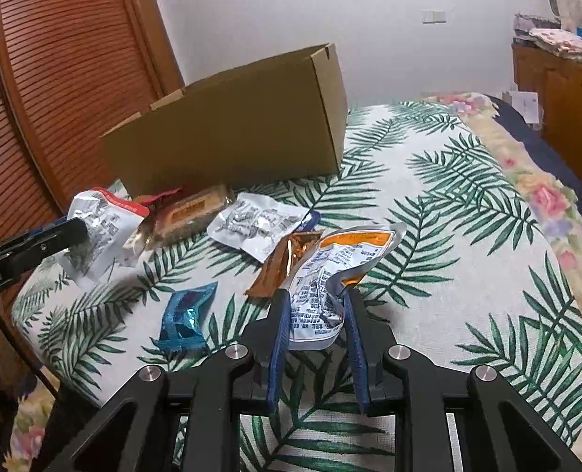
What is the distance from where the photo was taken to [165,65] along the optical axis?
1.782m

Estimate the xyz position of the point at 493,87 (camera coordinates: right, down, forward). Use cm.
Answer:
(147.4, -109.3, 151.1)

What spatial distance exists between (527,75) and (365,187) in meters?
2.009

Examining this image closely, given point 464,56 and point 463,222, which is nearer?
point 463,222

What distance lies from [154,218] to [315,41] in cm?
194.5

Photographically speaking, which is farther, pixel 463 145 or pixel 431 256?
pixel 463 145

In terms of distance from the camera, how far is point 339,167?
0.965 ft

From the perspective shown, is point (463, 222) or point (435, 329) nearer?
point (435, 329)

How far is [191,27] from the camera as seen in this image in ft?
5.680

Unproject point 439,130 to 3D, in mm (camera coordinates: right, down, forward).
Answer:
(186, -133, 311)

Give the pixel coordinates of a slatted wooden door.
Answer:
(43, 69)

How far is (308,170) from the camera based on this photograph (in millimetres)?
297

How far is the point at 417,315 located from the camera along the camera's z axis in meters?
0.146

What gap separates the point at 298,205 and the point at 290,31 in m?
1.979

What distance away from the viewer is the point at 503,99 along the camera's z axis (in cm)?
138.1

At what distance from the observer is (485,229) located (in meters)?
0.174

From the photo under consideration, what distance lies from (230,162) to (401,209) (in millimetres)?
190

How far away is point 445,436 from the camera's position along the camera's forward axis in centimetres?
4.5
